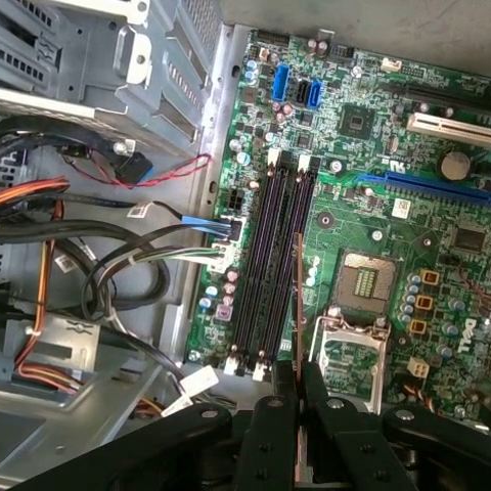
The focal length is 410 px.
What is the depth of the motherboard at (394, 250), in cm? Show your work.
Actual size ~ 24.4 cm
Endpoints: (360, 398), (437, 67)
Size in pixels = sqrt((437 - 360)**2 + (398 - 67)**2) = 340 px
Distance = focal length * actual size / size in pixels = 410 * 24.4 / 340 = 29.4 cm
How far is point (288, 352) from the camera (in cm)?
30.0
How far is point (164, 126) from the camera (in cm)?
20.8
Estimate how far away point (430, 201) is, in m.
0.29
